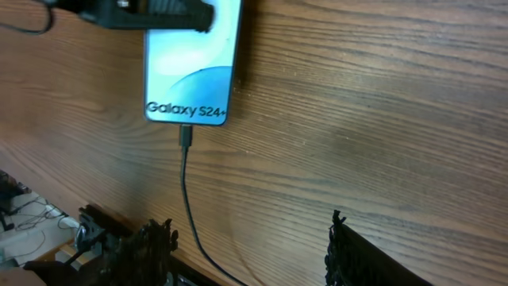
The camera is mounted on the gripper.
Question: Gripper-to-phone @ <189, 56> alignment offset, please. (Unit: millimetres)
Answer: left by 52 mm and up by 48 mm

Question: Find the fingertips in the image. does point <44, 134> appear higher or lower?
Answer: higher

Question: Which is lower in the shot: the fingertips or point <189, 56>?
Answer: the fingertips

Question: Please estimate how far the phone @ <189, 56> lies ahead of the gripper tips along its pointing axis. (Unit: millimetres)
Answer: ~148 mm

